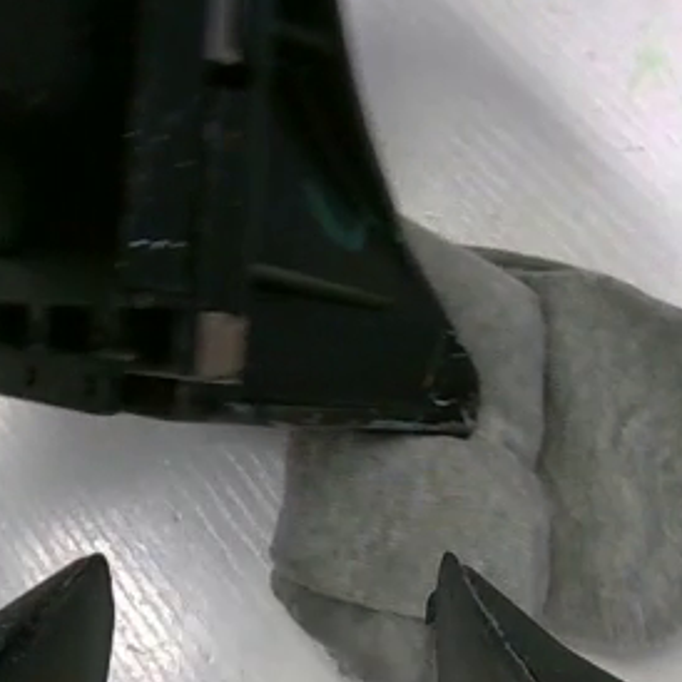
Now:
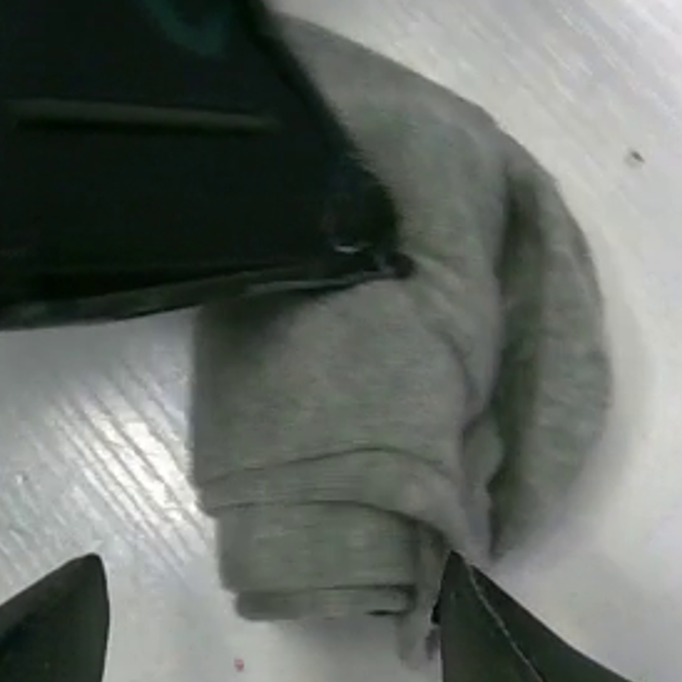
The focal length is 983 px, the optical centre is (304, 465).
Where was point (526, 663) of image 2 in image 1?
on the gripper
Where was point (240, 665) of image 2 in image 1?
out of view
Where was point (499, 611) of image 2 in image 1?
on the gripper
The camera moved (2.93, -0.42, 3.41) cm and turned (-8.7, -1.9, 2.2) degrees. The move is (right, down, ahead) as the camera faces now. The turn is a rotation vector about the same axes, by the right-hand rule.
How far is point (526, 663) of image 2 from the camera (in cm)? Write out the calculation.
Same point in image 1: it moves with the camera, so can't triangulate
Estimated depth ~ 10.1 cm
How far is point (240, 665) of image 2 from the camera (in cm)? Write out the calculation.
Same point in image 1: out of view, so can't triangulate
Estimated depth ~ 20.2 cm
